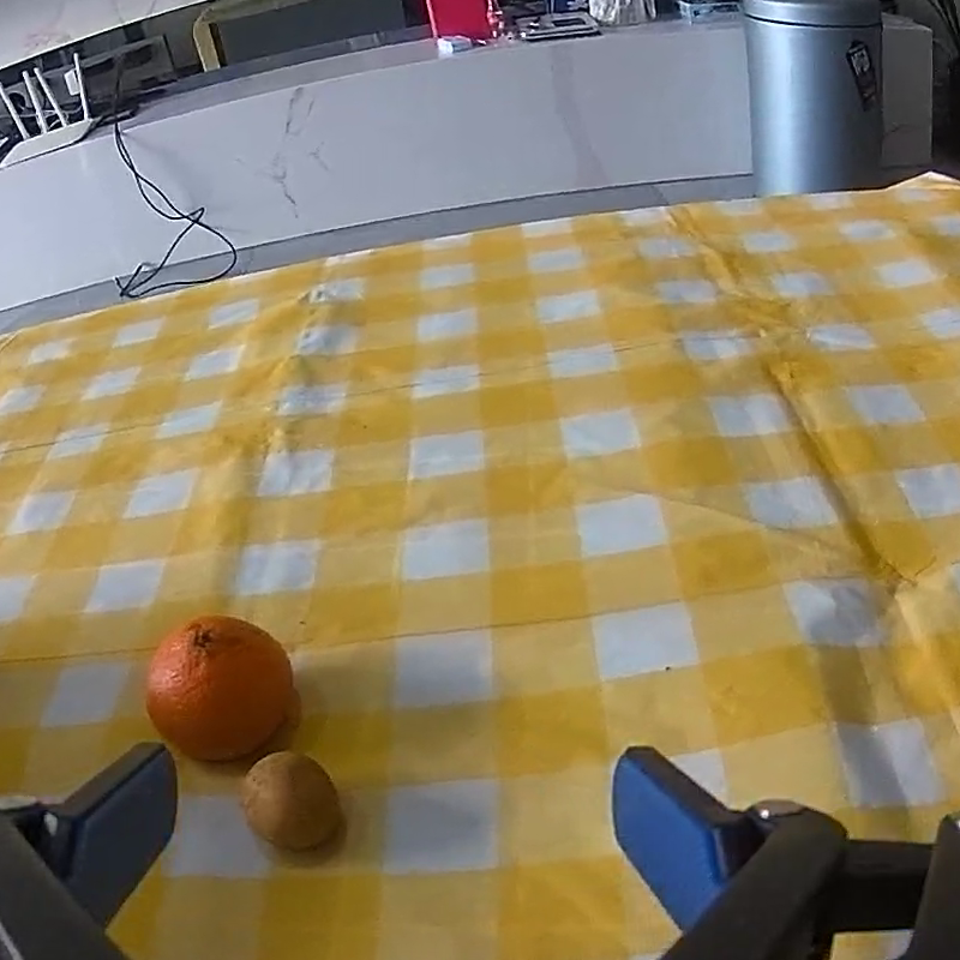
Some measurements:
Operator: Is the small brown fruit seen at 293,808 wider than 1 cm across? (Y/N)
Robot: Y.
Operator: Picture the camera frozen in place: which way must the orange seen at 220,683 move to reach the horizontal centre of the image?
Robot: Right.
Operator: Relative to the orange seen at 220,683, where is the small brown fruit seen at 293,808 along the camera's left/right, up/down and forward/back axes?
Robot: Right by 2.3 cm, down by 2.9 cm, back by 2.3 cm.
